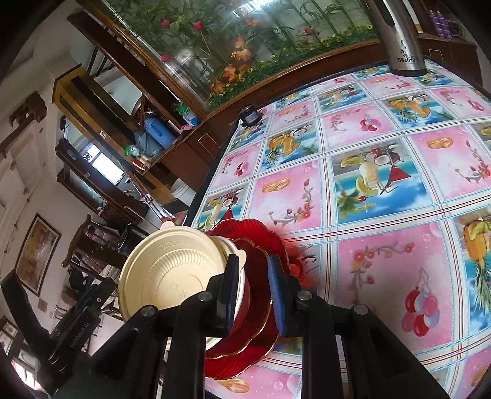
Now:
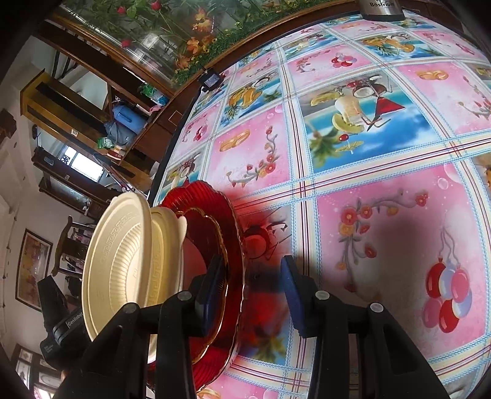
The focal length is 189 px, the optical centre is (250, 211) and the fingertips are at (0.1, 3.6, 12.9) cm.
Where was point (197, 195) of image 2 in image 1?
[250, 230]
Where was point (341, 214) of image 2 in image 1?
[354, 254]
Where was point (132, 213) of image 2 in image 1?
[186, 240]
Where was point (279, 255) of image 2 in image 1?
[309, 279]
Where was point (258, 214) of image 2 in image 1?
[295, 249]
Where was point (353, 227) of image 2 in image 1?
[361, 263]
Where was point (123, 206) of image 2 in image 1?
[180, 234]
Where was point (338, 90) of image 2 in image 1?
[363, 155]
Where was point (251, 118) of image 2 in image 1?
[291, 167]
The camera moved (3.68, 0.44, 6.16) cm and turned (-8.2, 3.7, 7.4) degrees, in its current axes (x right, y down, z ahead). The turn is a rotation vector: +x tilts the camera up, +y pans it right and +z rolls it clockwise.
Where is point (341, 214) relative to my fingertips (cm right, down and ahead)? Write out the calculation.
In image 1: (354, 254)
Lens distortion: too large to triangulate
Estimated depth: about 12.4 cm
Right of the camera: about 6.5 cm
Down from the camera: about 0.2 cm
Offset = (right, down, depth) - fingertips = (6.5, 0.2, 12.4) - (0.1, 3.6, 12.9) = (6.4, -3.4, -0.5) cm
Would closing now pinch that exact spot? no
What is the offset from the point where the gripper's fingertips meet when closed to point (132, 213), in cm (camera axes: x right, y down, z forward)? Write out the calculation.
In image 1: (186, 240)
Lens distortion: too large to triangulate
Estimated depth: about 16.1 cm
Right of the camera: about -11.7 cm
Down from the camera: about 0.2 cm
Offset = (right, down, depth) - fingertips = (-11.7, 0.2, 16.1) - (0.1, 3.6, 12.9) = (-11.8, -3.4, 3.2) cm
Would closing now pinch that exact spot? no
